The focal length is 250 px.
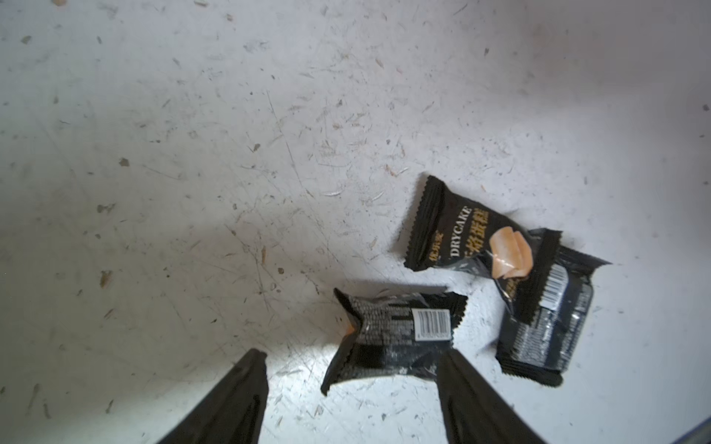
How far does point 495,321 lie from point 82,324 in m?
0.230

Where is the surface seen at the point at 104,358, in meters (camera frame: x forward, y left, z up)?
(0.122, 0.123, -0.064)

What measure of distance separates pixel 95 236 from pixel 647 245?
35.5 centimetres

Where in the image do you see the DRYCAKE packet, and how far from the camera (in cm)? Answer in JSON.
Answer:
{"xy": [457, 234], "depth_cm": 13.6}

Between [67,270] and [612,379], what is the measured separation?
0.340m

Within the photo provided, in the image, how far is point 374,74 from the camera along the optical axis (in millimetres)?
151

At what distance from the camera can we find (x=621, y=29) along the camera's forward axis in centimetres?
18.7

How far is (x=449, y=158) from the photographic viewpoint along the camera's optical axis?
0.521ft

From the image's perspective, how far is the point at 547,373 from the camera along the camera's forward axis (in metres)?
0.156

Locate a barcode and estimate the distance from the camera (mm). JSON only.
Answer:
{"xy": [432, 324], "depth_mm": 136}

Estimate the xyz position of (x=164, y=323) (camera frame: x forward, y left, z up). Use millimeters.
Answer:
(127, 97, -50)

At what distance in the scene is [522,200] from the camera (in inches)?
6.60

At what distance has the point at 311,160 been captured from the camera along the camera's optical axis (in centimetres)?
14.3

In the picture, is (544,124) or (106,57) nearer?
(106,57)

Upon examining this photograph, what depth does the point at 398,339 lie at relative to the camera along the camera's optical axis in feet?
0.413

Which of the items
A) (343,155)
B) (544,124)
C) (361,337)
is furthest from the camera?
(544,124)

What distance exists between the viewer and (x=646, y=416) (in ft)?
0.593

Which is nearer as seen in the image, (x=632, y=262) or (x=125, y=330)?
(x=125, y=330)

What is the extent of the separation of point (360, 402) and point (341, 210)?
0.106 m
